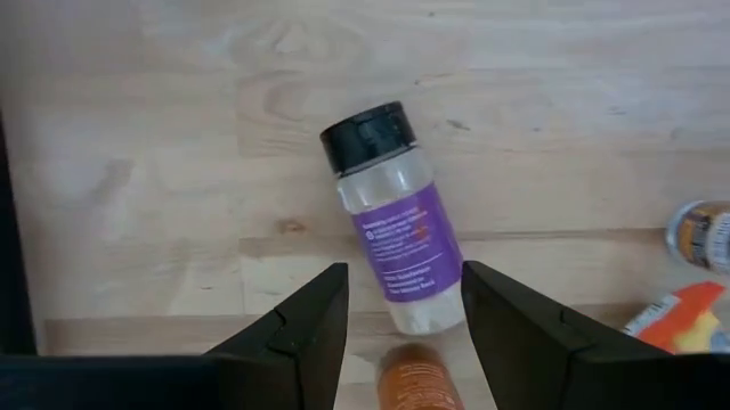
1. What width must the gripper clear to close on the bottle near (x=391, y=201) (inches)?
approx. 1.7 inches
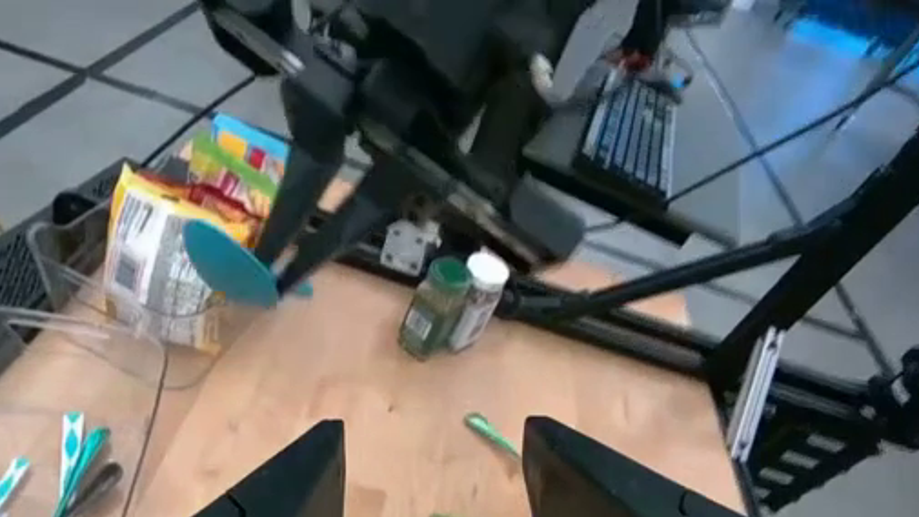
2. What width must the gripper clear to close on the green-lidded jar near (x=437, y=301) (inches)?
approx. 2.0 inches
